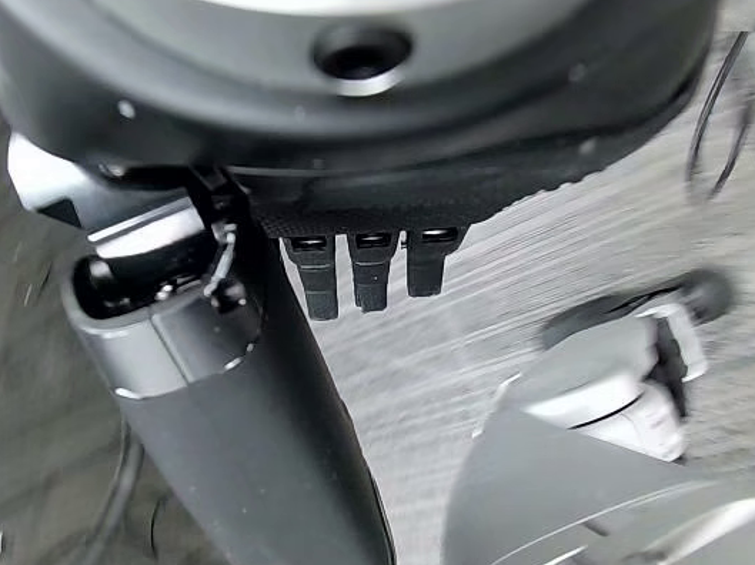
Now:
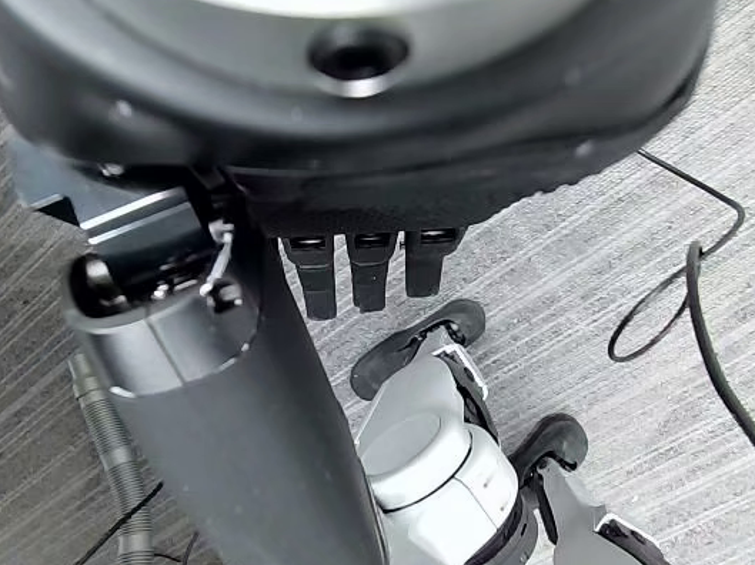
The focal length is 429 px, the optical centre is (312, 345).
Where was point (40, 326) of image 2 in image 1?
hidden
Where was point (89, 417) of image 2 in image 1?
hidden
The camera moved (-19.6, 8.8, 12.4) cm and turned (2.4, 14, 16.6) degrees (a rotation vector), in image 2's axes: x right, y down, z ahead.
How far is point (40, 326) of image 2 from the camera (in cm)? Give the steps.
Same point in image 1: hidden, so can't triangulate
Depth ≈ 67.8 cm
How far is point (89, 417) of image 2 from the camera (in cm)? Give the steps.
Same point in image 1: hidden, so can't triangulate
Depth ≈ 67.2 cm
